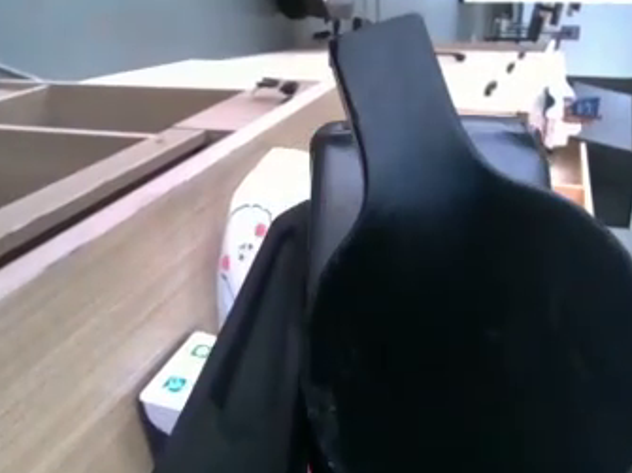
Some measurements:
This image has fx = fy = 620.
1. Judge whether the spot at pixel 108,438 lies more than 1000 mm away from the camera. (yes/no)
no
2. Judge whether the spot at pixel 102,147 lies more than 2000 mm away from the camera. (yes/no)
no
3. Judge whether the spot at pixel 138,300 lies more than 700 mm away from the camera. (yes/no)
no
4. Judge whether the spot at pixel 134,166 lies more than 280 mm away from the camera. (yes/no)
yes
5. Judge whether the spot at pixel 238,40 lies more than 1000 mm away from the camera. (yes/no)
yes
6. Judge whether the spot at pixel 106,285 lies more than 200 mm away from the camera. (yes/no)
yes
